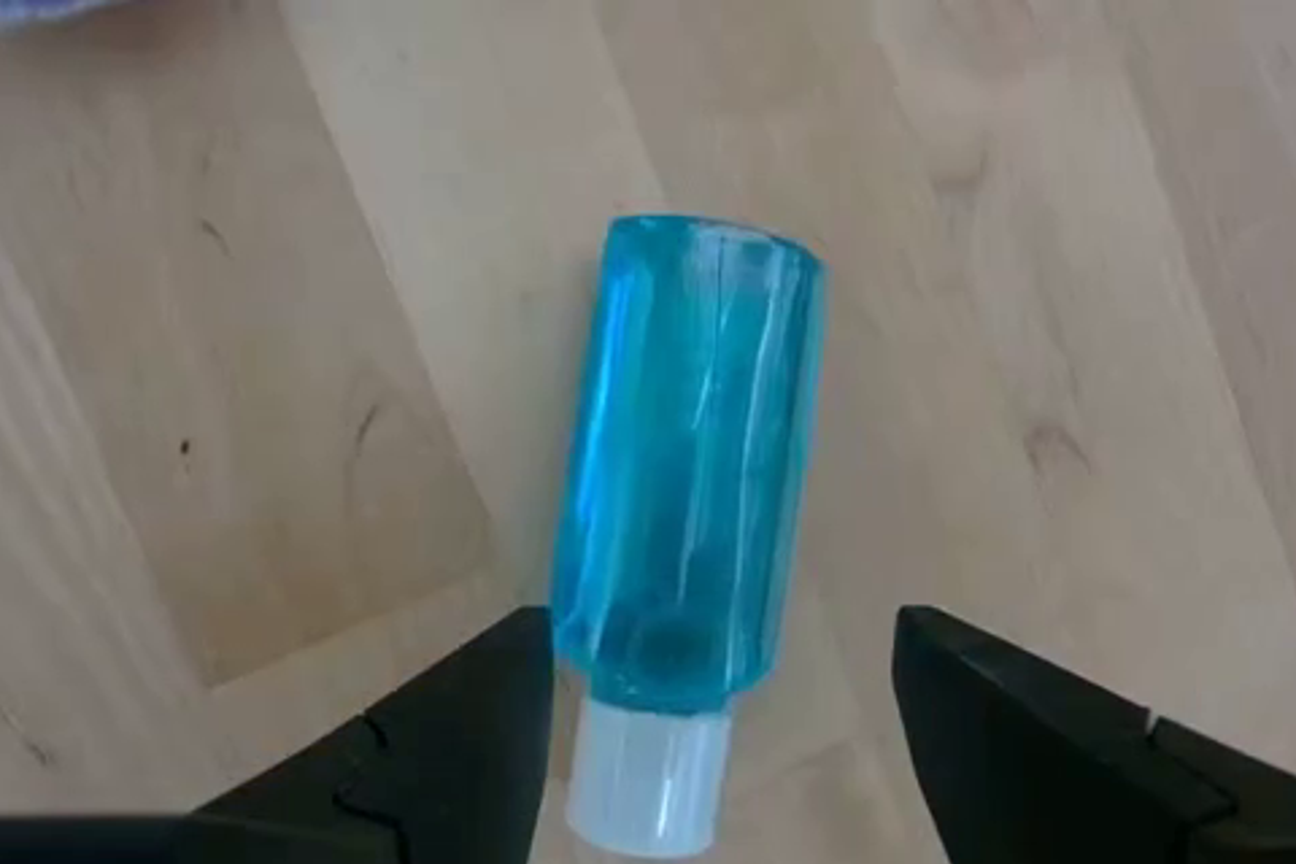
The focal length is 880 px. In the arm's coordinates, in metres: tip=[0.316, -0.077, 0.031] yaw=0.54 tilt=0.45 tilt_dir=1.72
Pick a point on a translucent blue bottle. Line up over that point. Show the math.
Translucent blue bottle: pixel (687, 508)
Going straight down, the gripper lands at: (704, 631)
Error right in the image ~ -0.003 m
Error up in the image ~ 0.017 m
Image right, in the arm's axes = (cos(yaw), sin(yaw)) = (cos(0.54), sin(0.54)) = (0.858, 0.514)
Image up, in the arm's axes = (-sin(yaw), cos(yaw)) = (-0.514, 0.858)
Move = error right * image right + error up * image up = -0.003 * (0.858, 0.514) + 0.017 * (-0.514, 0.858) = (-0.011, 0.013) m
New position = tip + move = (0.316, -0.077) + (-0.011, 0.013) = (0.305, -0.064) m
Length of the move = sqrt((-0.011)**2 + 0.013**2) = 0.017 m
Lined up to begin with (within 0.02 m)? 0.017 < 0.02, so yes
